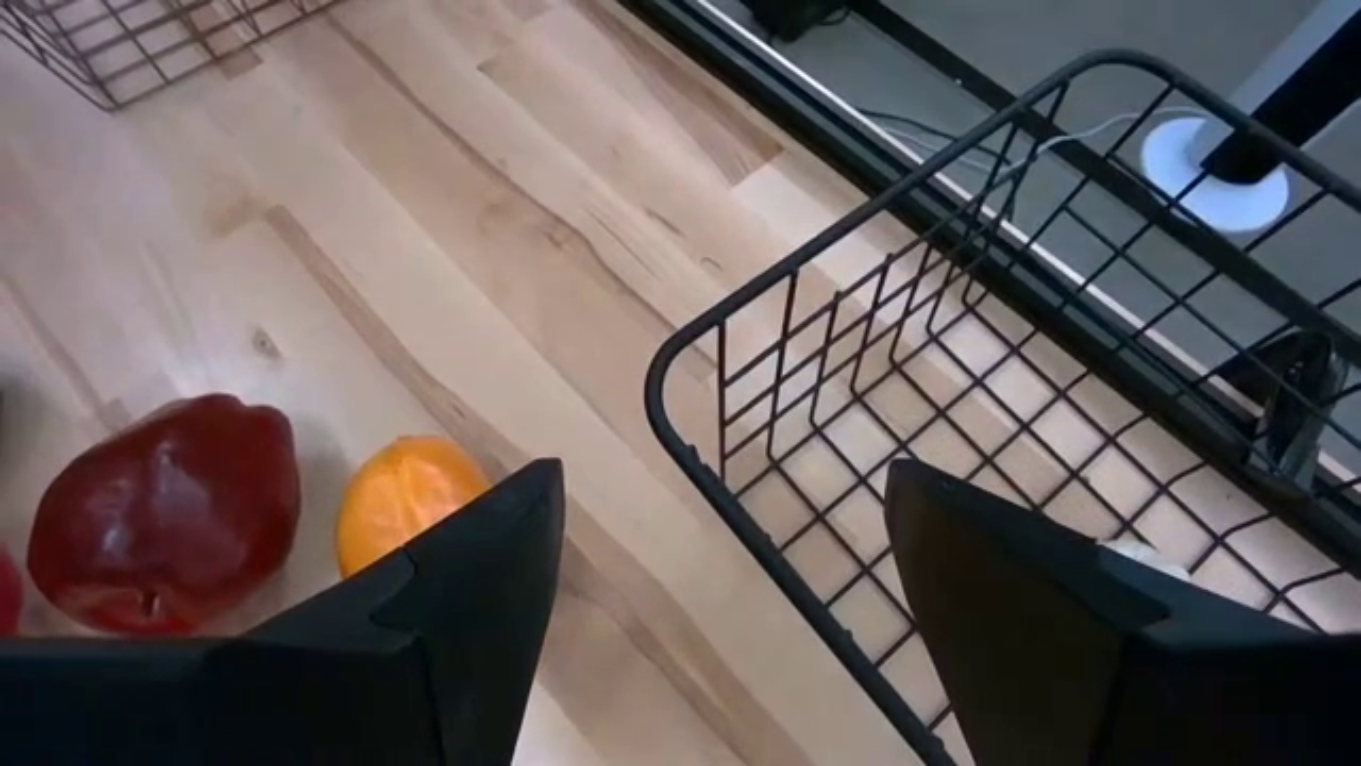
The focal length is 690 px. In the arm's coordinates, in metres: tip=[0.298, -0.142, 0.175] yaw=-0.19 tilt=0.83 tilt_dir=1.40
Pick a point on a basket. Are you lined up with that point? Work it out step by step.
Basket: pixel (1051, 341)
Spot straight below the gripper: (710, 633)
Gap right in the picture ≈ 0.163 m
Gap up in the picture ≈ 0.130 m
Picture right, in the arm's axes = (cos(yaw), sin(yaw)) = (cos(-0.19), sin(-0.19)) = (0.982, -0.189)
Picture up, in the arm's axes = (-sin(yaw), cos(yaw)) = (0.189, 0.982)
Move = gap right * picture right + gap up * picture up = 0.163 * (0.982, -0.189) + 0.130 * (0.189, 0.982) = (0.185, 0.097) m
Goal = tip + move = (0.298, -0.142) + (0.185, 0.097) = (0.483, -0.045) m
Length of the move = sqrt(0.185^2 + 0.097^2) = 0.209 m
Lined up (within 0.02 m)? 0.209 >= 0.02, so no
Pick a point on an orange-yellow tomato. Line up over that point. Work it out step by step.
Orange-yellow tomato: pixel (417, 479)
Spot straight below the gripper: (710, 633)
Gap right in the picture ≈ -0.101 m
Gap up in the picture ≈ 0.042 m
Picture right, in the arm's axes = (cos(yaw), sin(yaw)) = (cos(-0.19), sin(-0.19)) = (0.982, -0.189)
Picture up, in the arm's axes = (-sin(yaw), cos(yaw)) = (0.189, 0.982)
Move = gap right * picture right + gap up * picture up = -0.101 * (0.982, -0.189) + 0.042 * (0.189, 0.982) = (-0.091, 0.060) m
Goal = tip + move = (0.298, -0.142) + (-0.091, 0.060) = (0.207, -0.082) m
Length of the move = sqrt((-0.091)^2 + 0.060^2) = 0.109 m
Lined up to begin with (within 0.02 m)? 0.109 >= 0.02, so no
